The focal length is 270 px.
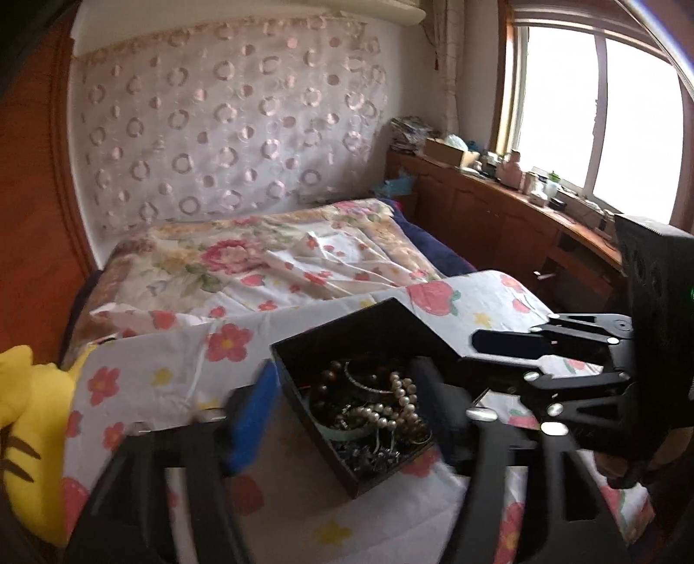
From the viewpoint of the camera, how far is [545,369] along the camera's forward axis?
256mm

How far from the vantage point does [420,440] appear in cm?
18.1

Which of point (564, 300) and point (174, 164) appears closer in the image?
point (564, 300)

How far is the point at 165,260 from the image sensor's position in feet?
2.758

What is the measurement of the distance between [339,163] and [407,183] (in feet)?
1.794

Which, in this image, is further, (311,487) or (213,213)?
(213,213)

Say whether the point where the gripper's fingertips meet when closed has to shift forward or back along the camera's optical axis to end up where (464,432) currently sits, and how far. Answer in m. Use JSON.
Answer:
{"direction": "back", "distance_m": 0.061}

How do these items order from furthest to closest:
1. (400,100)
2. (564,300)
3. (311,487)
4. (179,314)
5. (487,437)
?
(400,100) > (564,300) > (179,314) > (311,487) > (487,437)

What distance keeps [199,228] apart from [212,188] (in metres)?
0.754

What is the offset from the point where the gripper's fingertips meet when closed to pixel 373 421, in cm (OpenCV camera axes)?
(2.0, 5.9, 5.2)

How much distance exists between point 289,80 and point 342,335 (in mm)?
1922

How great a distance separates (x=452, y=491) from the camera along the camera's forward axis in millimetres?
158

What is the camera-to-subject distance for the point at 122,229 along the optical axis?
1415 millimetres

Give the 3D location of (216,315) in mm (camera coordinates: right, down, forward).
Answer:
(-361, 57, 677)

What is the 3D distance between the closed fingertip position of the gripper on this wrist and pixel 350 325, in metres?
0.106

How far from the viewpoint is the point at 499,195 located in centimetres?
120.9

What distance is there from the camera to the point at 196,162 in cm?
145.2

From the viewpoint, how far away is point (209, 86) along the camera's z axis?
3.817ft

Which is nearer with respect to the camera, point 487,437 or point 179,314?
point 487,437

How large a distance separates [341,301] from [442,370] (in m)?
0.161

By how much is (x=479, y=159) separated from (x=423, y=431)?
1.926m

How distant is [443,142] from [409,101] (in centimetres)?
65.9

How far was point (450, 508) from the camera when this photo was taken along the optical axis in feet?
0.480

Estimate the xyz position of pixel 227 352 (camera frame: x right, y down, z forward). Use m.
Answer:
(-0.126, 0.061, 0.258)

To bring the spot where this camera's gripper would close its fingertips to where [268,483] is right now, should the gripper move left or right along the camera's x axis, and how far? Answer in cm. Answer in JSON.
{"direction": "left", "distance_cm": 5.9}

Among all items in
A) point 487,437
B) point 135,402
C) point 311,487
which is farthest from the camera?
point 135,402

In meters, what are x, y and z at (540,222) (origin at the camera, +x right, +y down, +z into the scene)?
(0.951, -0.355, 1.026)
